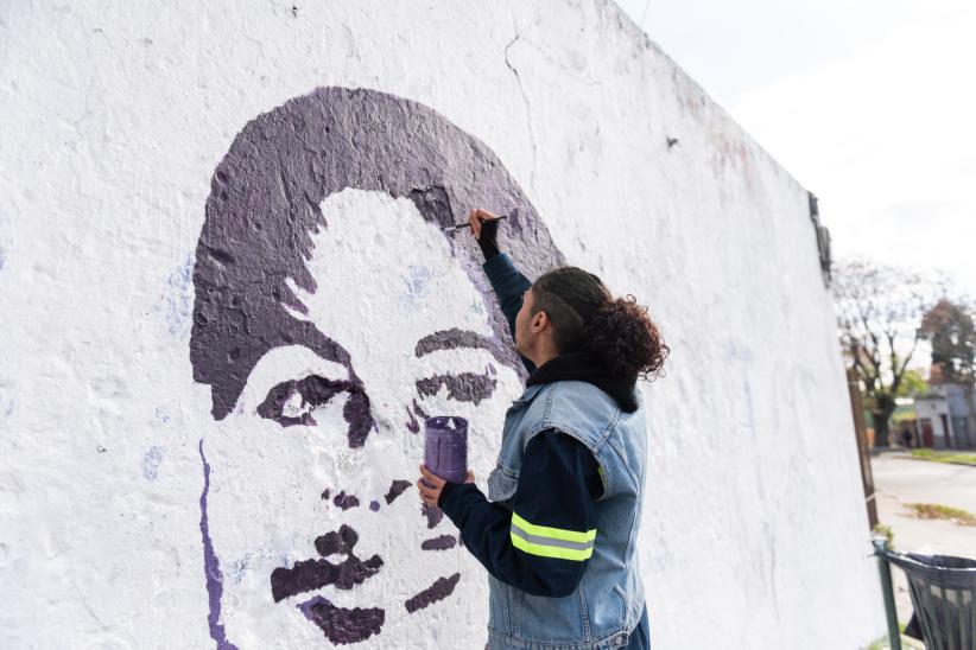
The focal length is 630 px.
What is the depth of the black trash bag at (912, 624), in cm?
298.8
